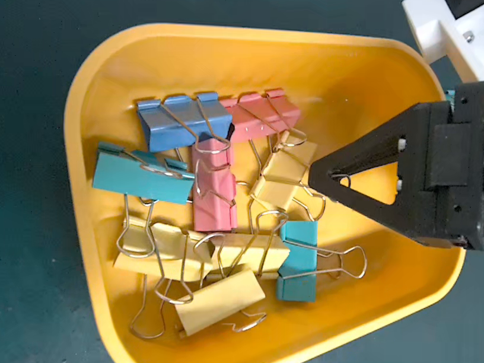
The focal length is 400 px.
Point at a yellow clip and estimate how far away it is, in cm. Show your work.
Pixel: (228, 296)
Edges: (180, 319), (257, 281)
Span in pixels = √((257 - 180)² + (319 - 281)²) = 86 px
Actual span ≈ 4.8 cm
Depth = focal length × actual span / span in pixels = 400 × 4.8 / 86 = 22.3 cm
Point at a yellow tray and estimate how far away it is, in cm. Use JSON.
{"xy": [350, 79], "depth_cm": 28.2}
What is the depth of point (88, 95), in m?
0.167
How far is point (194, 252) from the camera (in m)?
0.221
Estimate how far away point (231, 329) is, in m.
0.232
